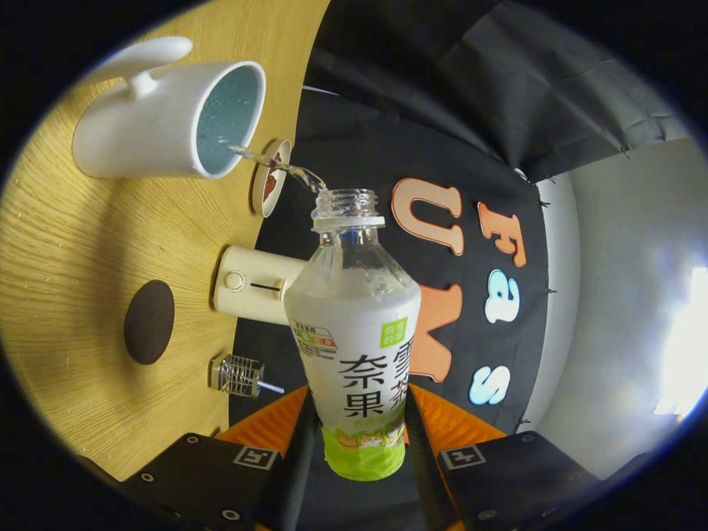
depth of the uncapped bottle near x=356, y=334
[centimeters] Number only.
=> 8.2
Range to the cream appliance near x=250, y=283 in centimeters? Number only.
=> 37.7
Give me the range from the camera to the point at x=513, y=163. [centimeters] Number only.
=> 100.0
Who's closer to the camera, the point at x=474, y=453 or the point at x=514, y=314?
=> point at x=474, y=453
Checking: how far is the point at x=418, y=185 from my camera right now in centimeters? Number only.
=> 80.0
